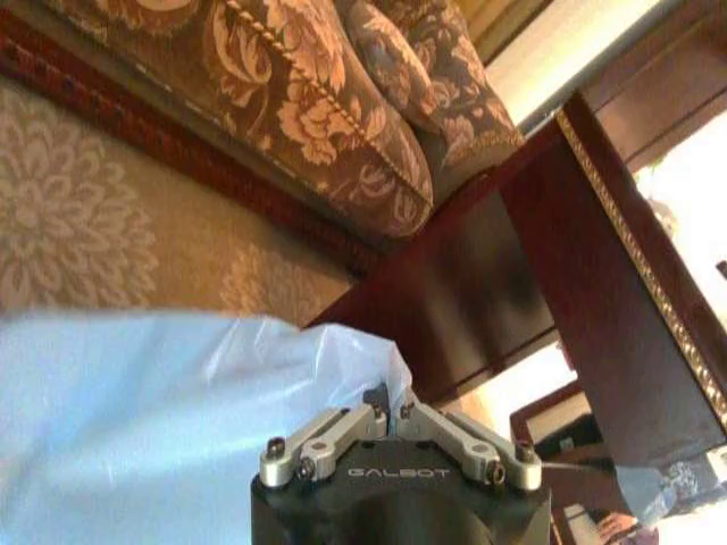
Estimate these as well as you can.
The depth of the surface at (x=273, y=111) is 0.76 meters.
The distance between the lens and the surface at (x=138, y=167) is 0.88 meters.
The Euclidean distance from the surface at (x=273, y=111) to the surface at (x=560, y=165) measures 0.55 meters.
In the real scene, the surface at (x=138, y=167) and the surface at (x=607, y=93) are separated by 2.43 meters, point to point.
Comparing how far the surface at (x=333, y=160) and the surface at (x=607, y=93) are from the camera, the nearer is the surface at (x=333, y=160).
Of the surface at (x=560, y=165) and the surface at (x=297, y=221), the one nearer the lens is the surface at (x=560, y=165).
